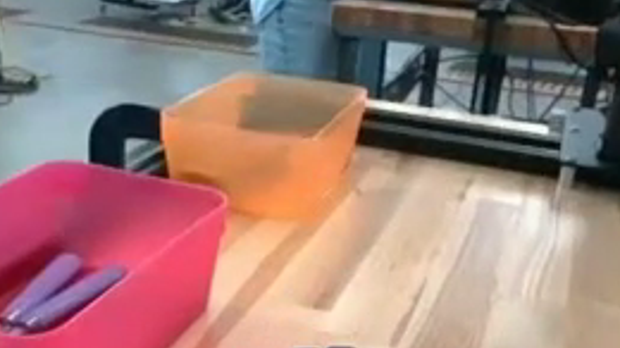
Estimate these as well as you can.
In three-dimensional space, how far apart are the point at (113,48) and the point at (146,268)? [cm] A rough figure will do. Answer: 516
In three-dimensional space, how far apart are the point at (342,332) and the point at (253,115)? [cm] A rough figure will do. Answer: 35
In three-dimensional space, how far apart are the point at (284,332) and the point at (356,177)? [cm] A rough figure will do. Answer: 27
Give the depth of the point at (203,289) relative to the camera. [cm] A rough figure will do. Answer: 44
